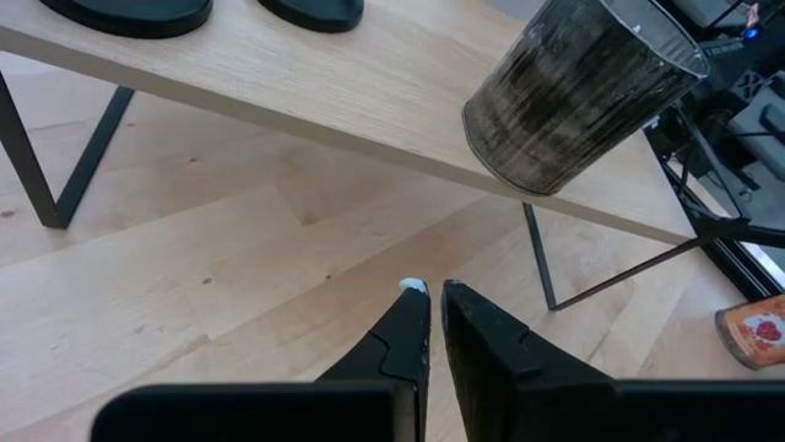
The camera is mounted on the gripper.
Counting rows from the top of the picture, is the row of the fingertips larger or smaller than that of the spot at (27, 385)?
Smaller.
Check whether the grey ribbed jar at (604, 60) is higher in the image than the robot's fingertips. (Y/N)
Y.
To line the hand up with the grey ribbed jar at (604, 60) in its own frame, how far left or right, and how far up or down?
3.0 inches to the right, 2.5 inches up.
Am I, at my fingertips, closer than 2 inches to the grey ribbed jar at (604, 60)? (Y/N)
N.
